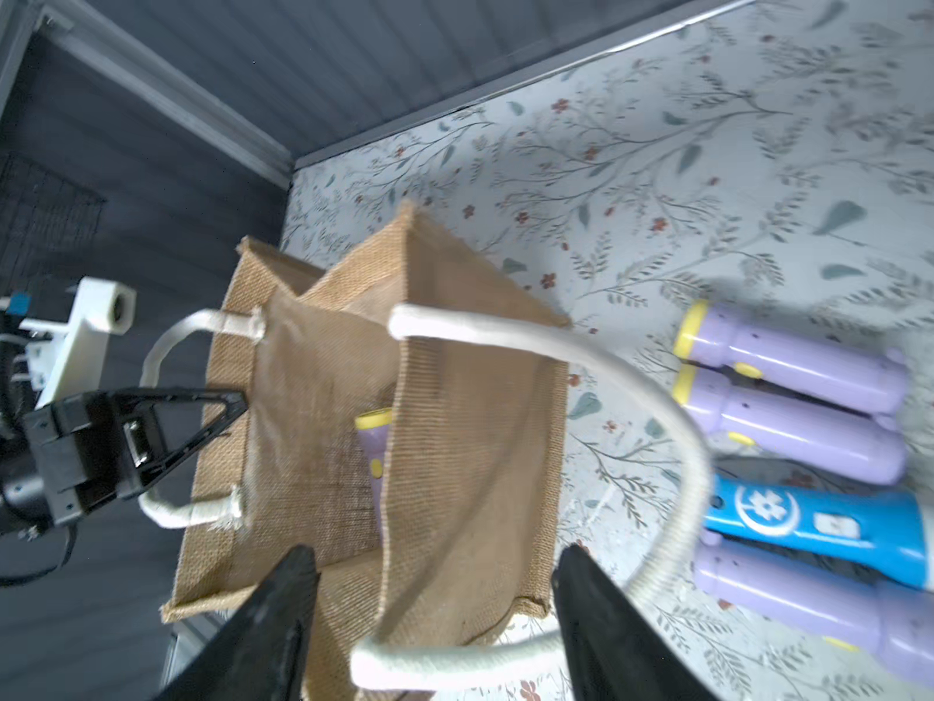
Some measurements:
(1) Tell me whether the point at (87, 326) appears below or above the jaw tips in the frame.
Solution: Above
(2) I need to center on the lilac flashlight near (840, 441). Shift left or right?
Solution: right
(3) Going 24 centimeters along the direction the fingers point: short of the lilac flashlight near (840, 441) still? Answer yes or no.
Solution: No
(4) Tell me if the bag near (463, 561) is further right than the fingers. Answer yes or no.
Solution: Yes
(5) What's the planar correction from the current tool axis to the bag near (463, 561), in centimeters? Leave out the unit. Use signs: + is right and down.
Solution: 1.1, 10.4
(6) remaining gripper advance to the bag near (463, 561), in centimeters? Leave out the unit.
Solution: 7.8
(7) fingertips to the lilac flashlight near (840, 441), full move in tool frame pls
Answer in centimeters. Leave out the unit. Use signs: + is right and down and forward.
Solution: 24.7, 7.1, 13.1
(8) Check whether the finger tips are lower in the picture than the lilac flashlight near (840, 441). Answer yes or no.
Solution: Yes
